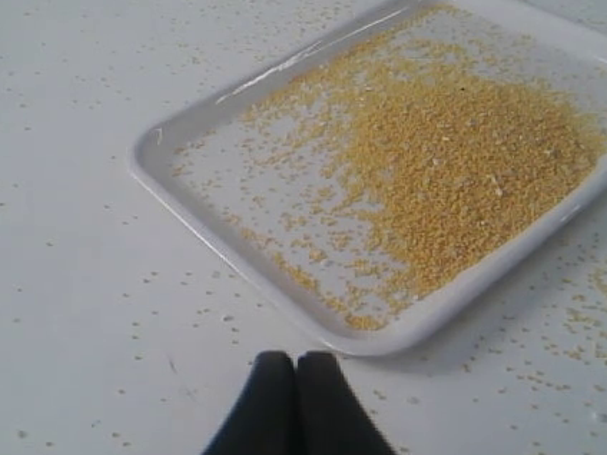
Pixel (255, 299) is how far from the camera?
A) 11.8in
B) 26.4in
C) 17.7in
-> A) 11.8in
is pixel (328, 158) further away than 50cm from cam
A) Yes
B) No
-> B) No
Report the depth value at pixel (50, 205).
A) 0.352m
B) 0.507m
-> A) 0.352m
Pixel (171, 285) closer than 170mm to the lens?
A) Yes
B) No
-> B) No
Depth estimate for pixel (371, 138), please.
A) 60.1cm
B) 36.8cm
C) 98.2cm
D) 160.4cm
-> B) 36.8cm
